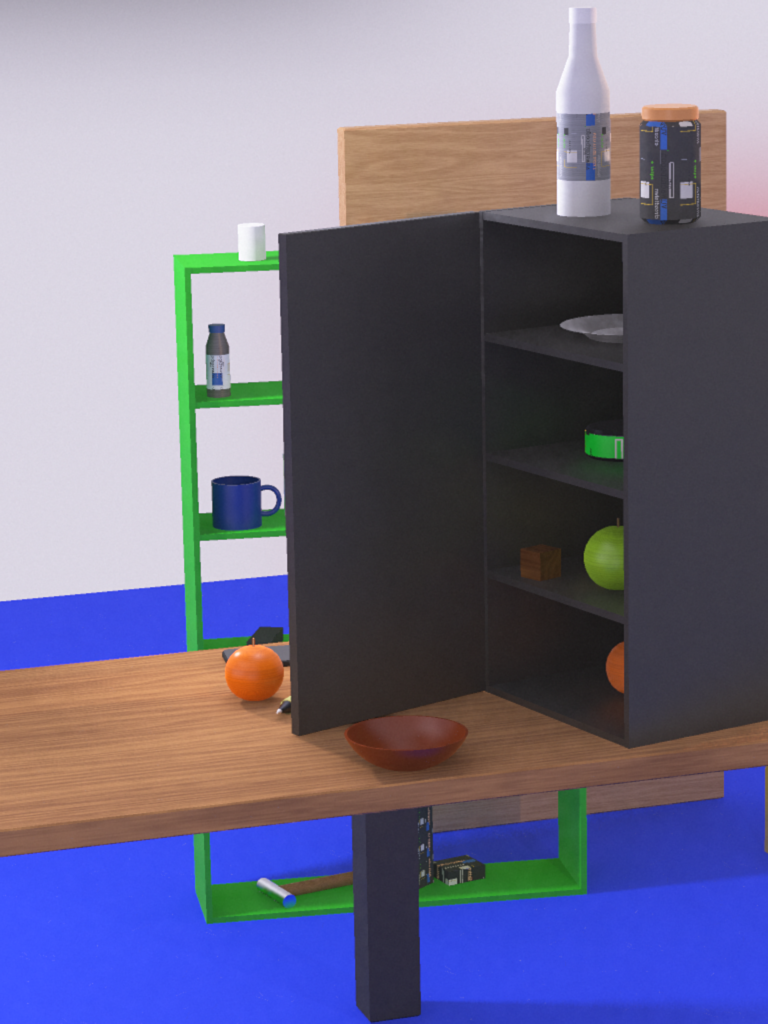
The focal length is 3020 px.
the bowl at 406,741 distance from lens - 3.4m
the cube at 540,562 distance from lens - 3.5m
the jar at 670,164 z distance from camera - 3.3m
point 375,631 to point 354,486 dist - 0.2m
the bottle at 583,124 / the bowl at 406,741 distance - 0.7m
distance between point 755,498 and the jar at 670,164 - 0.4m
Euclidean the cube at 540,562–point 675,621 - 0.2m
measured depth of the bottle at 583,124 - 3.4m
